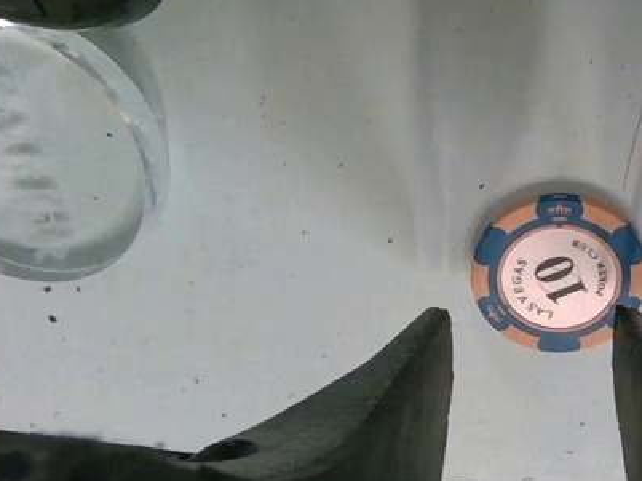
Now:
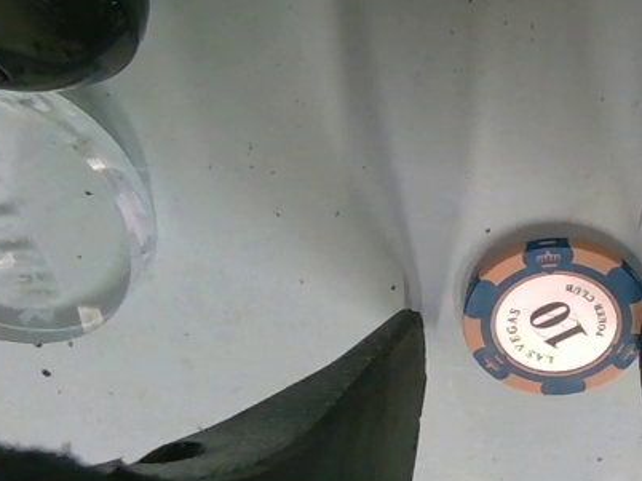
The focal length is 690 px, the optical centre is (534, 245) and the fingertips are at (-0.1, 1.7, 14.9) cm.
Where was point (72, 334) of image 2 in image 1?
[81, 277]
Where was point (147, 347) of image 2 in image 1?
[152, 294]
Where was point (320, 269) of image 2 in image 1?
[322, 221]
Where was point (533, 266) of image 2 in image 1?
[544, 217]
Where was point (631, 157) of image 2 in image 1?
[618, 118]
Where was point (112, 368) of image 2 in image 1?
[116, 315]
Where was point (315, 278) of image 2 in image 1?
[317, 230]
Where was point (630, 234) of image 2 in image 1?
[620, 194]
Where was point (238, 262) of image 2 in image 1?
[245, 212]
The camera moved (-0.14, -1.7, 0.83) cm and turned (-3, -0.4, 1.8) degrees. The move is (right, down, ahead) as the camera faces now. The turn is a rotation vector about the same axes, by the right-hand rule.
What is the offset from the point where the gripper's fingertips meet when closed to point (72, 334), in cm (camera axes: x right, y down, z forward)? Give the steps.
In image 1: (81, 277)
Lens distortion: small
With the camera's turn undone = (81, 277) rotated by (3, 0.4, -1.8) degrees = (89, 255)
Parallax in y = 255 - 334 = -79 px
Pixels from centre = 255 - 245 = 10 px
Depth = (focal length * move down - pixels from centre * move ahead) / parallax = (690 * (-1.7) - 10 * 0.83) / (-79) = (-1173 - 8.3) / (-79) = -1181.3 / (-79) = 15.0 cm
Right of the camera = (x - centre x) * depth / focal length = (72 - 534) * 15.0 / 690 = -10.0 cm
Down from the camera = (y - centre y) * depth / focal length = (334 - 245) * 15.0 / 690 = 1.9 cm
Offset = (right, down, depth) - fingertips = (-10.0, 1.9, 15.0) - (-0.1, 1.7, 14.9) = (-9.9, 0.2, 0.1) cm
Would the fingertips close on that exact spot? no
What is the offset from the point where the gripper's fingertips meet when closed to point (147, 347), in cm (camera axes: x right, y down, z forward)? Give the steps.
In image 1: (152, 294)
Lens distortion: small
With the camera's turn undone = (152, 294) rotated by (3, 0.4, -1.8) degrees = (160, 269)
Parallax in y = 269 - 347 = -78 px
Pixels from centre = 269 - 245 = 24 px
Depth = (focal length * move down - pixels from centre * move ahead) / parallax = (690 * (-1.7) - 24 * 0.83) / (-78) = (-1173 - 19.92) / (-78) = -1192.92 / (-78) = 15.3 cm
Right of the camera = (x - centre x) * depth / focal length = (147 - 534) * 15.3 / 690 = -8.6 cm
Down from the camera = (y - centre y) * depth / focal length = (347 - 245) * 15.3 / 690 = 2.3 cm
Offset = (right, down, depth) - fingertips = (-8.6, 2.3, 15.3) - (-0.1, 1.7, 14.9) = (-8.5, 0.6, 0.4) cm
Would the fingertips close on that exact spot? no
